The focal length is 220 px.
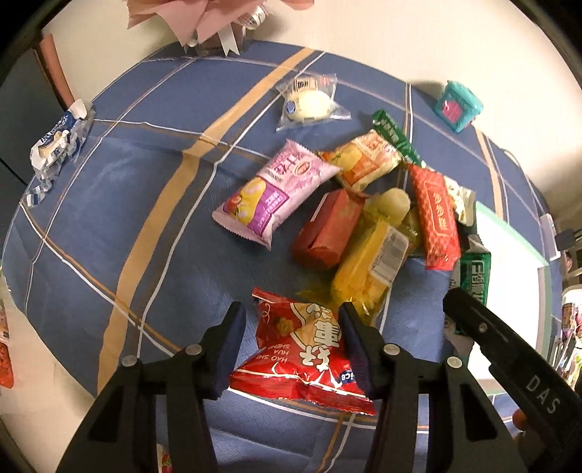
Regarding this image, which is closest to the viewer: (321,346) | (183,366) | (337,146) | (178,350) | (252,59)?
(183,366)

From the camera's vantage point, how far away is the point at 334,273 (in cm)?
18.7

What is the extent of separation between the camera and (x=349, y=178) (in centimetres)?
19.3

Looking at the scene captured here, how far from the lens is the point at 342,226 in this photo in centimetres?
15.9

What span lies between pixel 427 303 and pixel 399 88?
0.40 m

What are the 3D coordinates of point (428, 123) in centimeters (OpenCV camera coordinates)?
(24.1, -21.9, 28.7)

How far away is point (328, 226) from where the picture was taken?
155mm

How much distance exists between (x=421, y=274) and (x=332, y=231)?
0.12m

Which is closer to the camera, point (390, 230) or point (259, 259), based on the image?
point (390, 230)

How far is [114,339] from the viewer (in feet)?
0.48

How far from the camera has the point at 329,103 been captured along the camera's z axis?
214 mm

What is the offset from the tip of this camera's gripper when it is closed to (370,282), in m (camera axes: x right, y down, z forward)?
(0.056, -0.012, 0.018)

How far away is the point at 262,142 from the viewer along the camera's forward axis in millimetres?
229

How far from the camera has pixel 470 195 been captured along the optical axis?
0.723ft

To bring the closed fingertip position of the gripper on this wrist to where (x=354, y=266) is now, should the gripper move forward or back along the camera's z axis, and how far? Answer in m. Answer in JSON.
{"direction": "forward", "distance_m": 0.020}

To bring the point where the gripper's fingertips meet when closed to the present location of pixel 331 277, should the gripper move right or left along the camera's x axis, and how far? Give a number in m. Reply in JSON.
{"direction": "right", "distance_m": 0.036}

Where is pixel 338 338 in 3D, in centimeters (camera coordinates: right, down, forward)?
(2.3, 4.2, 9.9)

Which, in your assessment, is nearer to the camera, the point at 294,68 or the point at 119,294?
the point at 119,294

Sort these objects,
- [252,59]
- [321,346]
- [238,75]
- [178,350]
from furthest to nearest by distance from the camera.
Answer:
[252,59]
[238,75]
[178,350]
[321,346]

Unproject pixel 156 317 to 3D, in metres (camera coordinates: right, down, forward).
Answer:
(-0.114, 0.058, 0.161)

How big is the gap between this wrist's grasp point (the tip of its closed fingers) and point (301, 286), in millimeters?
53

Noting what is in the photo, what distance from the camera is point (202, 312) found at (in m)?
0.17

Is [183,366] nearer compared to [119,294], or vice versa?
[183,366]

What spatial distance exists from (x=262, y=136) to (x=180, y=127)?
111 millimetres

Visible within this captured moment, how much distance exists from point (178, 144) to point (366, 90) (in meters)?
0.31

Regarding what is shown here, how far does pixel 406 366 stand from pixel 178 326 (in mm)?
166

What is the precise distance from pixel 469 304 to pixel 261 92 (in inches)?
13.44
